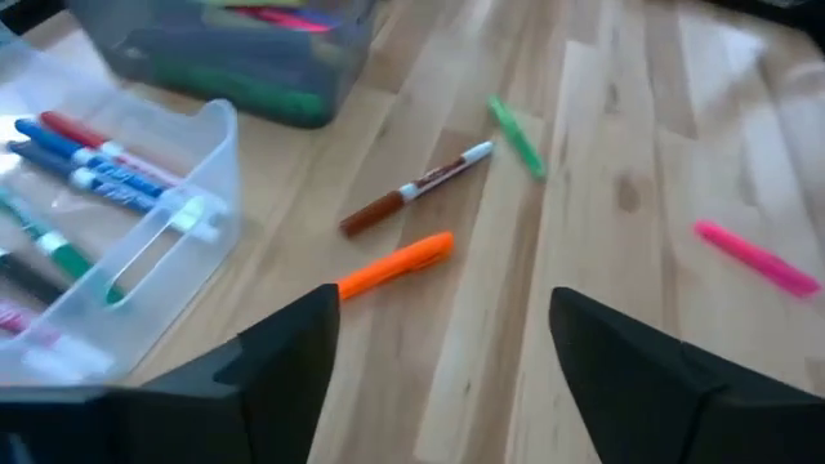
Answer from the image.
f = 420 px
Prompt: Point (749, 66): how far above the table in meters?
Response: Roughly 0.000 m

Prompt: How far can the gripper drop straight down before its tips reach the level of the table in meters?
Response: Roughly 0.122 m

